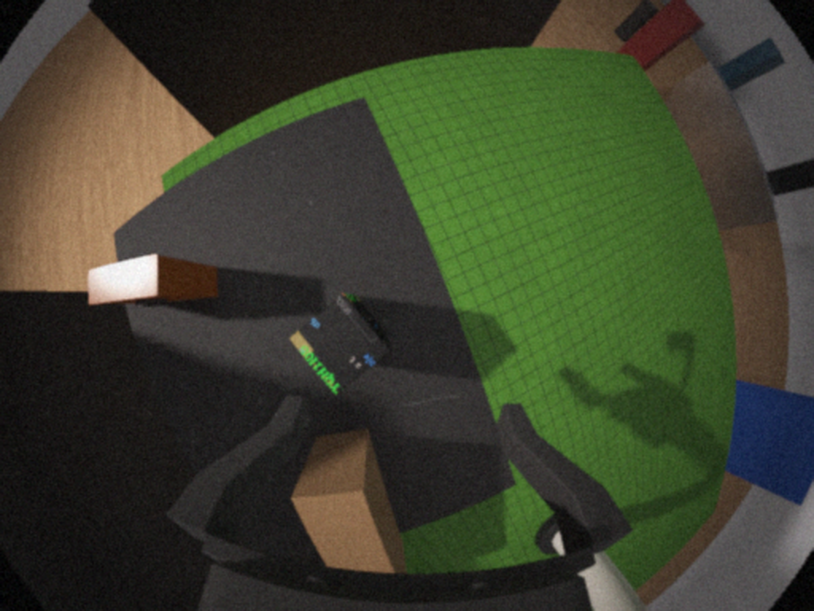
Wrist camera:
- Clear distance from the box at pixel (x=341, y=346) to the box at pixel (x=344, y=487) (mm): 72
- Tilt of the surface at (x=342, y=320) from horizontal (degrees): 0
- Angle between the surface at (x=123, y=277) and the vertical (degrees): 90
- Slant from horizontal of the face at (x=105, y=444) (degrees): 90
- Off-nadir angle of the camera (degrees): 6
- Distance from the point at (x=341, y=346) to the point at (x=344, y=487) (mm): 105
